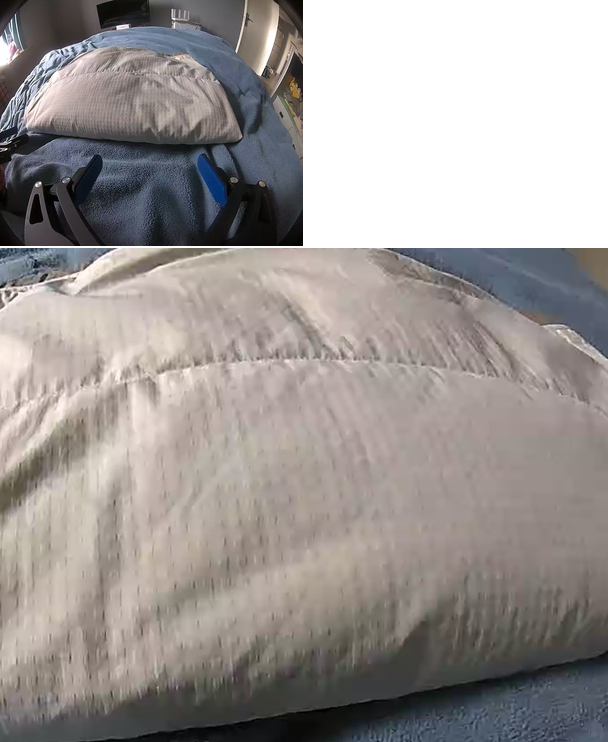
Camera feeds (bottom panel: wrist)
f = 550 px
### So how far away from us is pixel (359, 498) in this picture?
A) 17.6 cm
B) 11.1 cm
A

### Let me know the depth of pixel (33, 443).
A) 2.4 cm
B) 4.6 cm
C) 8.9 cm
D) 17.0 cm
D

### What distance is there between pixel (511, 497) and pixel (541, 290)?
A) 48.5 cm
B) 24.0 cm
A

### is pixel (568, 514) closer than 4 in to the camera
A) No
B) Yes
A

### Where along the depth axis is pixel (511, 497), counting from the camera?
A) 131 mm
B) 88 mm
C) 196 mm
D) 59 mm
C

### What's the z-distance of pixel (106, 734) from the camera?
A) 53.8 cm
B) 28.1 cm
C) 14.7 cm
C

